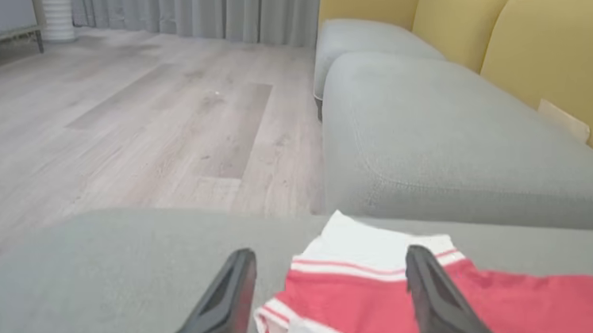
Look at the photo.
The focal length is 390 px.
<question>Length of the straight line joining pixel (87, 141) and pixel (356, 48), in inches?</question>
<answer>Approx. 43.3 inches</answer>
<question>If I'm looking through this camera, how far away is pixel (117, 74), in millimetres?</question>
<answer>Approx. 2354 millimetres</answer>
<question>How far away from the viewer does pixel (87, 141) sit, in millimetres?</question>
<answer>Approx. 1496 millimetres</answer>
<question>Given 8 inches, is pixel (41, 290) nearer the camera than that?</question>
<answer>No</answer>
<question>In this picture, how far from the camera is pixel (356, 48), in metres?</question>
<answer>Approx. 1.681 metres</answer>
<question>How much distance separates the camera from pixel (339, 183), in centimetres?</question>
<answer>Approx. 76.6 centimetres</answer>
